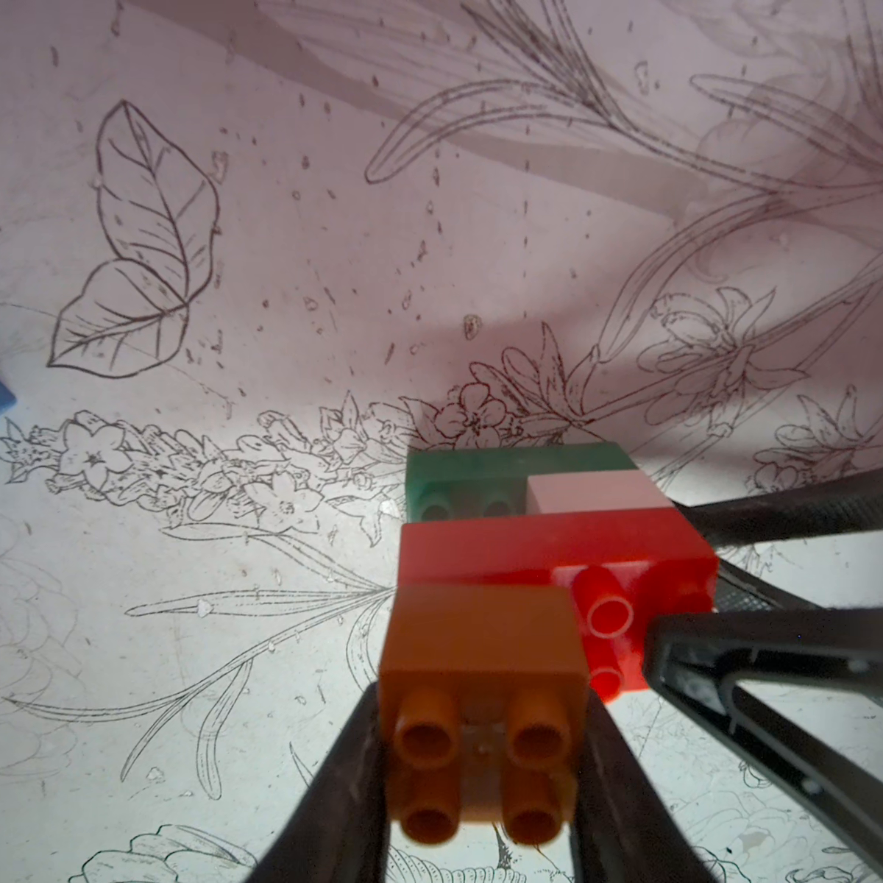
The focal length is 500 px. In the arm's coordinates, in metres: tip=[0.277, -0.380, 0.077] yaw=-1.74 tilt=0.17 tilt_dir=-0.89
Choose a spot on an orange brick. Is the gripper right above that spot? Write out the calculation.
Orange brick: at (482, 642)
Going straight down, the gripper lands at: (485, 714)
Error right in the picture ≈ -0.002 m
Error up in the picture ≈ 0.024 m
Picture right, in the arm's axes = (cos(yaw), sin(yaw)) = (cos(-1.74), sin(-1.74)) = (-0.168, -0.986)
Picture up, in the arm's axes = (-sin(yaw), cos(yaw)) = (0.986, -0.168)
Move = error right × picture right + error up × picture up = -0.002 × (-0.168, -0.986) + 0.024 × (0.986, -0.168) = (0.024, -0.002) m
Target = tip + move = (0.277, -0.380) + (0.024, -0.002) = (0.301, -0.382) m
Length of the move = √(0.024² + (-0.002)²) = 0.024 m
Lined up (within 0.02 m)? 0.024 ≥ 0.02, so no
